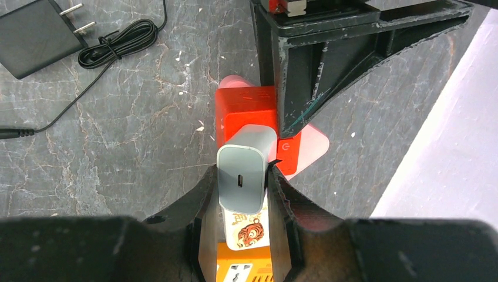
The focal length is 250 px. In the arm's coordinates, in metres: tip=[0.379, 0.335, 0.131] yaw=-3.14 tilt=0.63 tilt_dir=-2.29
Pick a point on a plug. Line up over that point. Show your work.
Plug: at (40, 36)
Going straight down, the gripper lands at: (245, 170)
Error right in the picture: about -0.100 m
Error up in the picture: about 0.071 m
Picture right, in the arm's axes = (cos(yaw), sin(yaw)) = (cos(-3.14), sin(-3.14)) = (-1.000, -0.002)
Picture up, in the arm's axes = (-sin(yaw), cos(yaw)) = (0.002, -1.000)
Move = error right * picture right + error up * picture up = -0.100 * (-1.000, -0.002) + 0.071 * (0.002, -1.000) = (0.100, -0.071) m
Target = tip + move = (0.379, 0.335) + (0.100, -0.071) = (0.479, 0.264) m
Length of the move = sqrt(0.100^2 + (-0.071)^2) = 0.123 m
Lined up to begin with (within 0.02 m)? 0.123 >= 0.02, so no
